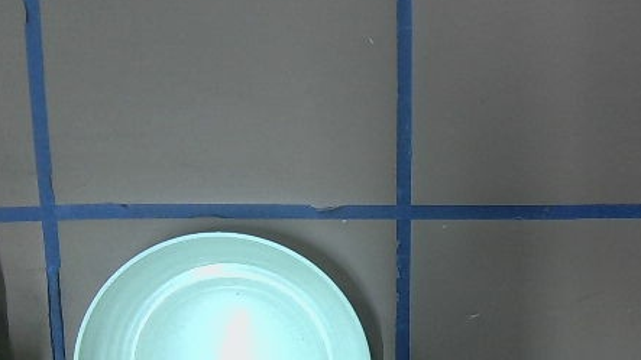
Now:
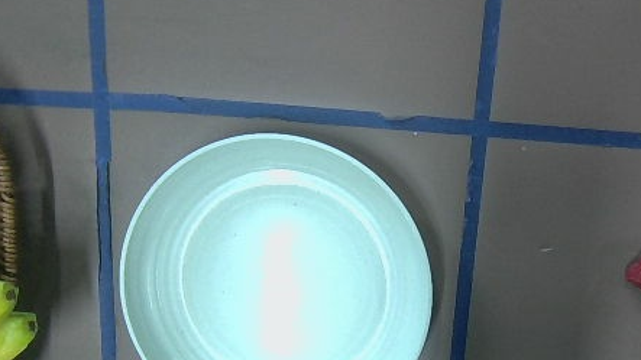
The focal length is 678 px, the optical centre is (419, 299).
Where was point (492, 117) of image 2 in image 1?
[413, 202]
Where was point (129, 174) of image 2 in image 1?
[78, 279]
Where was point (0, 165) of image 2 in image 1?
out of view
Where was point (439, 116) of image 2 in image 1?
[364, 204]
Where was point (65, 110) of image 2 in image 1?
[15, 224]
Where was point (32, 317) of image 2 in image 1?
out of view
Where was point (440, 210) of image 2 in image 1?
[373, 288]
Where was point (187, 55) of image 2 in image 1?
[128, 167]
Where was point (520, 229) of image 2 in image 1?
[448, 299]
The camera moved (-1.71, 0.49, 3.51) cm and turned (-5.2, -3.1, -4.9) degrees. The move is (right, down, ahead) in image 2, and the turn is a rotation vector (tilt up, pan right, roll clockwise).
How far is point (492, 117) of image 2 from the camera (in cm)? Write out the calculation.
Match in image 1: (413, 202)
Lens distortion: small
With the camera's turn undone = (413, 202) rotated by (5.2, 3.1, 4.9) degrees = (461, 140)
Disparity in x = 461 - 492 = -31 px
Pixels from centre = 461 - 419 = 42 px
Depth = (focal length · move right - pixels from centre · move ahead) / disparity = (678 · (-1.71) - 42 · 3.51) / (-31) = (-1159.38 - 147.42) / (-31) = -1306.8 / (-31) = 42.2 cm
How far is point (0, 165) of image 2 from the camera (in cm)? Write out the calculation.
Match in image 1: out of view, so can't triangulate
Depth by eye ≈ 39.7 cm
